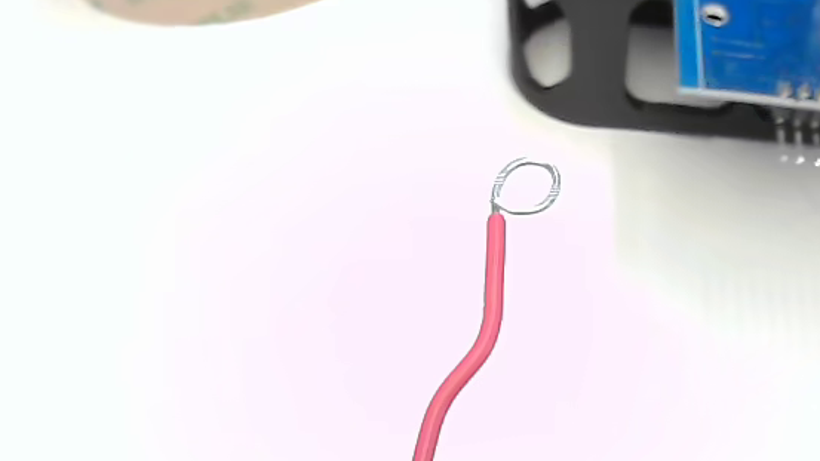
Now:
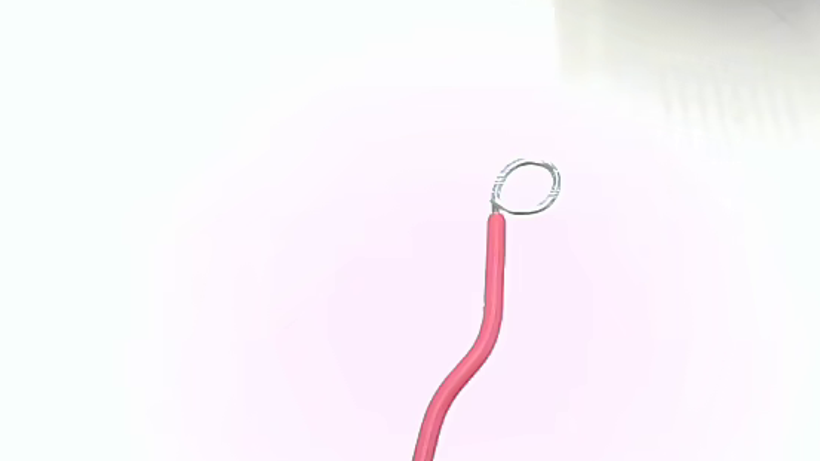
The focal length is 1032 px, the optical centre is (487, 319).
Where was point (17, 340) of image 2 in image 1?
[101, 451]
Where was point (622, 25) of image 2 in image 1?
[671, 207]
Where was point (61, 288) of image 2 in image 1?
[145, 408]
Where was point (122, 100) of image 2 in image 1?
[205, 232]
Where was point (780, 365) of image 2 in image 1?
out of view
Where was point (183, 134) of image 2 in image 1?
[264, 275]
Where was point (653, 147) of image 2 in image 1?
[691, 328]
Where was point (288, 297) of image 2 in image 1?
[358, 442]
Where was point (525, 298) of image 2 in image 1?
out of view
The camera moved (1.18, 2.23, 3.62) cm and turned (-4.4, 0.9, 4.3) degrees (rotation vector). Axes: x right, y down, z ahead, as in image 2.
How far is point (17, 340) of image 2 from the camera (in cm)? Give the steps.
Match in image 1: (101, 451)
Lens distortion: too large to triangulate
Estimated depth ≈ 26.9 cm
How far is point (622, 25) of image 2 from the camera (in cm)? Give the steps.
Match in image 1: (671, 207)
Lens distortion: too large to triangulate
Estimated depth ≈ 30.2 cm
